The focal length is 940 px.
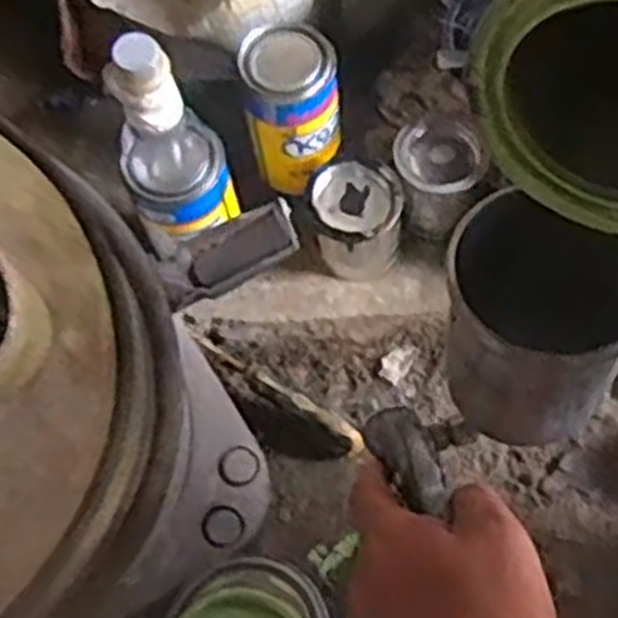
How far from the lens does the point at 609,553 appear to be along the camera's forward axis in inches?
27.88

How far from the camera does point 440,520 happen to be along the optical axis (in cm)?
38.3

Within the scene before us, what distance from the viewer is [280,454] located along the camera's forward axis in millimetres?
772

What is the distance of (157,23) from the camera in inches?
29.73

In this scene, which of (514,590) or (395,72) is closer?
(514,590)

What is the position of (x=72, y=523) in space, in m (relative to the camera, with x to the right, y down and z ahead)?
(-0.096, 0.087, 0.385)

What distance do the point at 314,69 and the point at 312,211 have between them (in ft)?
0.340

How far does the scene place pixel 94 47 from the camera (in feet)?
2.773

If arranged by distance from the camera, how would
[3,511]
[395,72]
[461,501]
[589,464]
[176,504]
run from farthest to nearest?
[395,72], [589,464], [176,504], [461,501], [3,511]

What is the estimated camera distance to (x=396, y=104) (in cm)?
82.9

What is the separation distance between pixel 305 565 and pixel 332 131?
340mm

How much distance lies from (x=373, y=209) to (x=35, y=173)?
0.347 metres

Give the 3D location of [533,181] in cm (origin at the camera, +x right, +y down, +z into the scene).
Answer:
(8.0, -4.5, 33.1)

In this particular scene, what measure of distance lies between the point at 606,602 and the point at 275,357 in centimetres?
32.9

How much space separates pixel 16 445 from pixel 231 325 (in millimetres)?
421

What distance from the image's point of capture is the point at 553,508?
72.2 centimetres

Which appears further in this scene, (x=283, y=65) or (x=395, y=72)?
(x=395, y=72)

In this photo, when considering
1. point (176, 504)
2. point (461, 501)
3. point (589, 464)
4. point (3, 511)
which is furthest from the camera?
point (589, 464)

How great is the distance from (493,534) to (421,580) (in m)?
0.034

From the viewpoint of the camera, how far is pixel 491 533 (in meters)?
0.367

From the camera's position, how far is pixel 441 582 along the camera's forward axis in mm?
358

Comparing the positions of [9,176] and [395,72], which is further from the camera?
[395,72]

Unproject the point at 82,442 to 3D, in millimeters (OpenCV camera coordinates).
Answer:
(-89, 53, 374)
